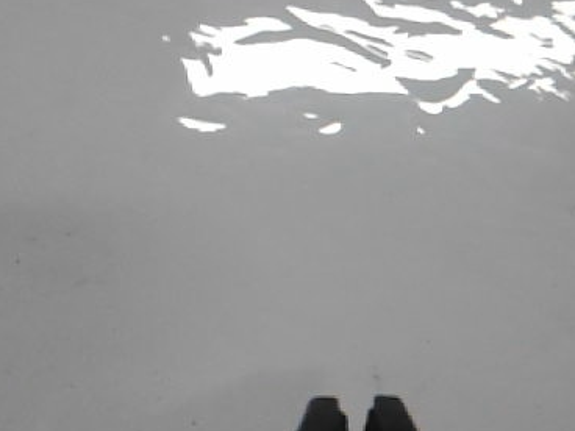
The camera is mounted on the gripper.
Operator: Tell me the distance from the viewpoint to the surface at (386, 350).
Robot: Roughly 15.0 cm.
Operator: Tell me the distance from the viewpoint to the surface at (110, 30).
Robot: Roughly 15.8 cm.
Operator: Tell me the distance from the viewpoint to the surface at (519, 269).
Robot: Roughly 15.7 cm.
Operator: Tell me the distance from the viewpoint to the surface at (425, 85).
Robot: Roughly 16.9 cm.
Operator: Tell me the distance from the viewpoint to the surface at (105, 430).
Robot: Roughly 14.2 cm.
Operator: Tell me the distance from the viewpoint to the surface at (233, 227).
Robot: Roughly 15.3 cm.
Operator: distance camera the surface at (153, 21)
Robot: Roughly 16.1 cm.
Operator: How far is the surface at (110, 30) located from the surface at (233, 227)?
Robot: Roughly 4.6 cm.
